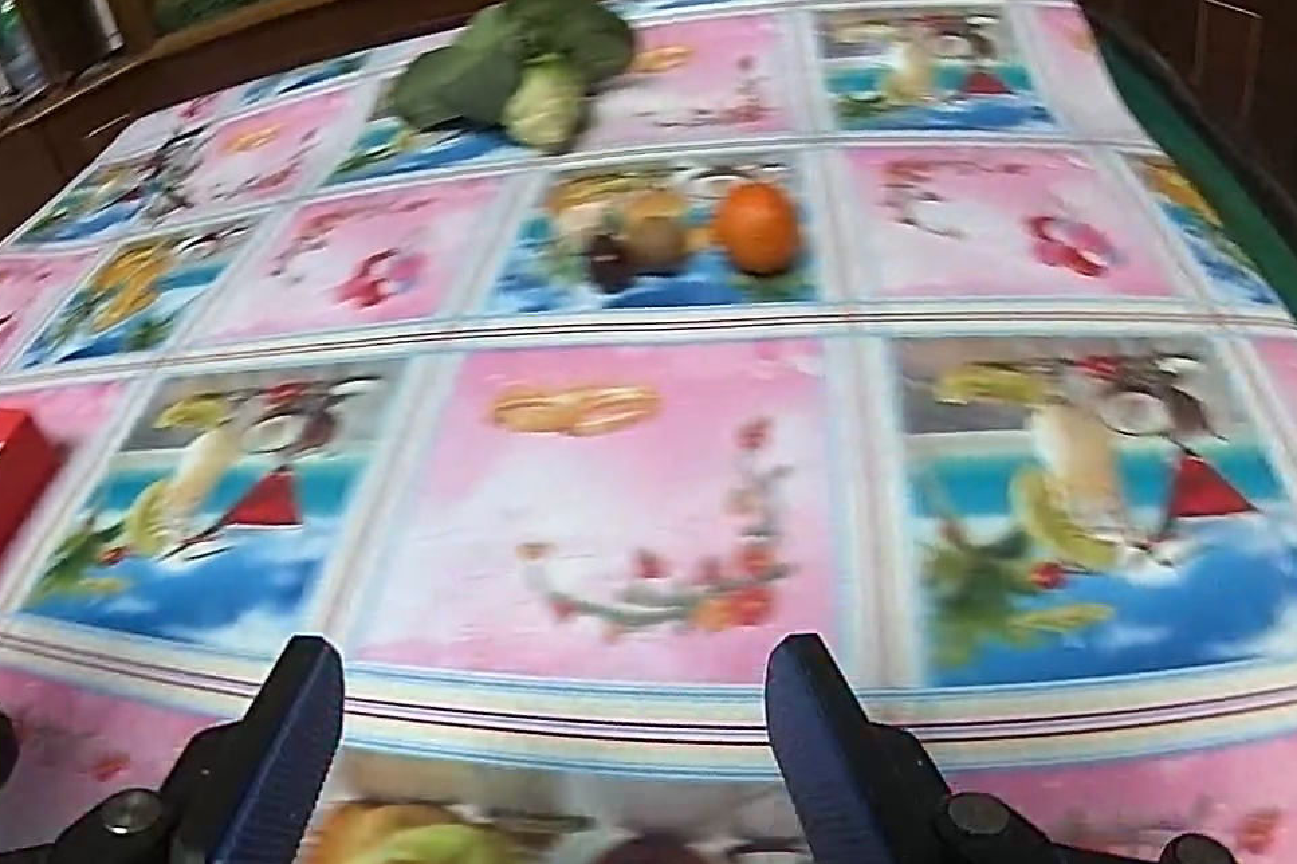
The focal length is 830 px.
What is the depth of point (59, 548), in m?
0.256
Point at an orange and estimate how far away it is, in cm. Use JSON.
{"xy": [757, 222], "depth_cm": 26.3}
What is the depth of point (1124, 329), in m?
0.220
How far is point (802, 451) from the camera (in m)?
0.216
